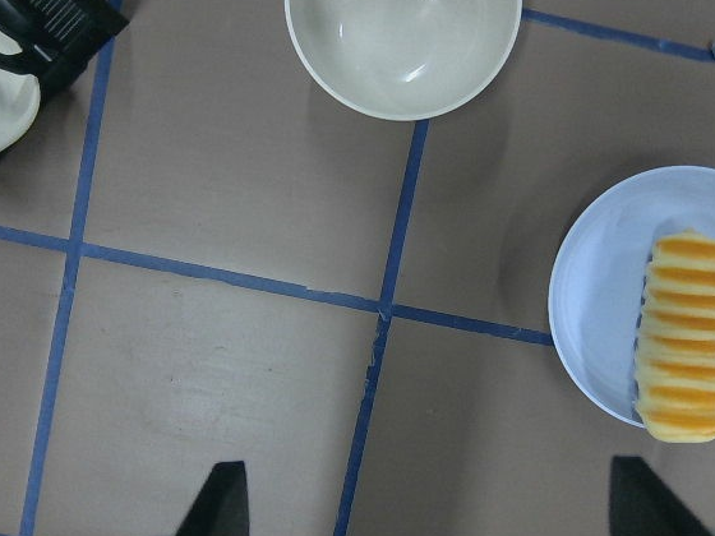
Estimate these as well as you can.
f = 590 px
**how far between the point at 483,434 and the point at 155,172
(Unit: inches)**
12.7in.

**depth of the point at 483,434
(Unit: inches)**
18.4in.

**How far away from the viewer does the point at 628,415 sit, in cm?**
44.3cm.

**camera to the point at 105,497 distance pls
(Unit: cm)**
47.2cm.

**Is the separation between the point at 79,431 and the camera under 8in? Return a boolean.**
False

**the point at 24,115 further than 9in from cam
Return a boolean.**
True

